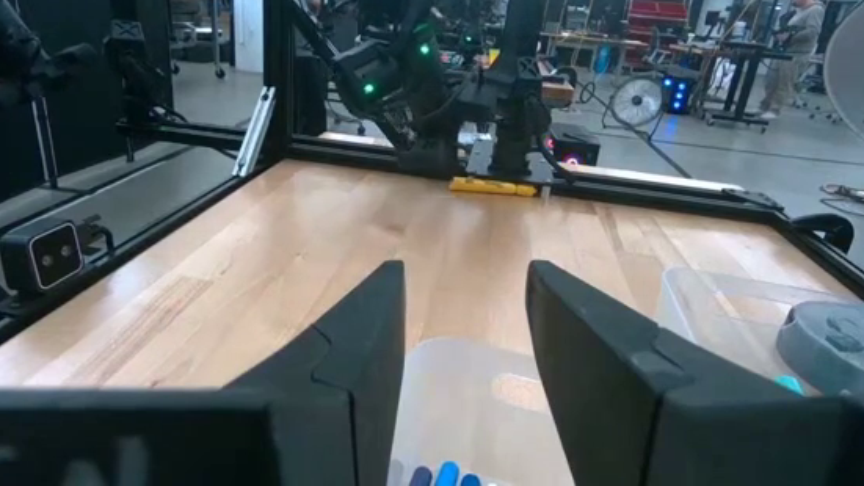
Prompt: Would the horizontal pixel coordinate of the centre be smaller than that of the fan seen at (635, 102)?
Response: Yes.

Prompt: Suppose a half-photo thumbnail must exclude the fan. Which half, left or right, should it show?
Response: Left.

